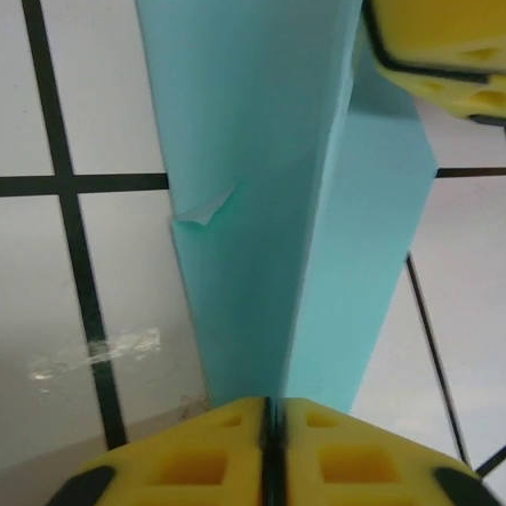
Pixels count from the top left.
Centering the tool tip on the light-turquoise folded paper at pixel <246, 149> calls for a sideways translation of 0.3 in to the left.
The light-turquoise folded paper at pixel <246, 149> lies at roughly 4.6 in from the camera.
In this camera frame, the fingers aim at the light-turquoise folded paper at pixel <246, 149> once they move up.
